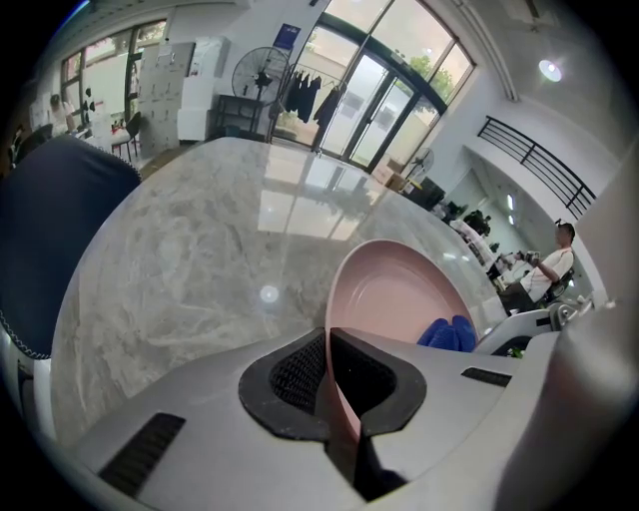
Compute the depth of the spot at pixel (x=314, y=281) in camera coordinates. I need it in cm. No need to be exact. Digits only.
15
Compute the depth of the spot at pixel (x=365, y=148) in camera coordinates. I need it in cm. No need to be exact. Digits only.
309
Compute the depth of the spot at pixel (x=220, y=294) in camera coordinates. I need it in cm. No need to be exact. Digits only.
10
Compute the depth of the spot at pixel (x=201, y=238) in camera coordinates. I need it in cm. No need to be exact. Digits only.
12
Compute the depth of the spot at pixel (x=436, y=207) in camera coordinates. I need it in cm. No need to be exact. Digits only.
373
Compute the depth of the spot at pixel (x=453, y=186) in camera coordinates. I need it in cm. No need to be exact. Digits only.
409
